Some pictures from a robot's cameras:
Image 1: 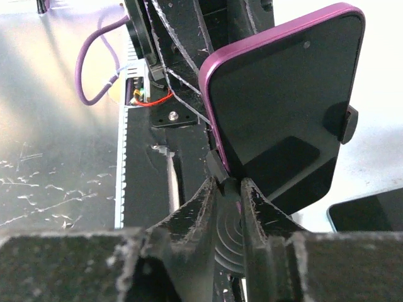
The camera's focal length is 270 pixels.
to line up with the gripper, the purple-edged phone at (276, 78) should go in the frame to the left.
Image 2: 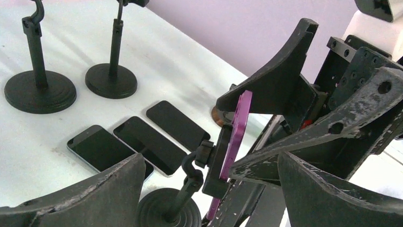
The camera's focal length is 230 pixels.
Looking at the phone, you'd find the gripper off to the right in this shot.
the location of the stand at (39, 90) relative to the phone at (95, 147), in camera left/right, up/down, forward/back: 4.8 in left, 4.1 in up and 0.9 in forward
